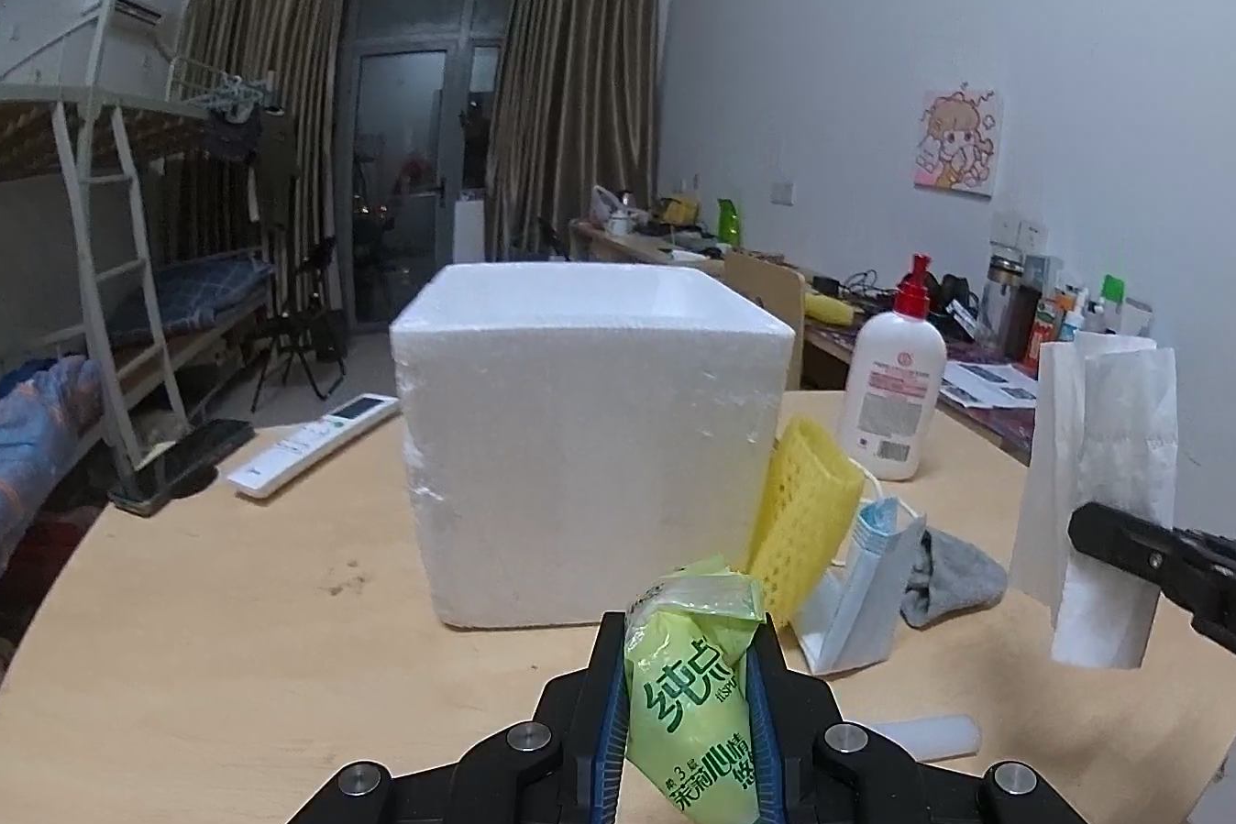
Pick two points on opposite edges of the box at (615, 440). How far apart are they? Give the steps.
Actual size ≈ 16.6 cm
Endpoints: (403, 450), (774, 434)
Size in pixels = sqrt((774 - 403)^2 + (450 - 434)^2) = 371 px
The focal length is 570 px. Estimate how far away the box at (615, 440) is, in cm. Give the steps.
Distance = focal length * actual size / size in pixels = 570 * 16.6 / 371 = 25.5 cm
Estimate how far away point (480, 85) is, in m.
2.77
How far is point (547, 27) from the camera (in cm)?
256.5
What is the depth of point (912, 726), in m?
0.23
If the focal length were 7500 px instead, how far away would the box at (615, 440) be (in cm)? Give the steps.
Distance = focal length * actual size / size in pixels = 7500 * 16.6 / 371 = 335.6 cm
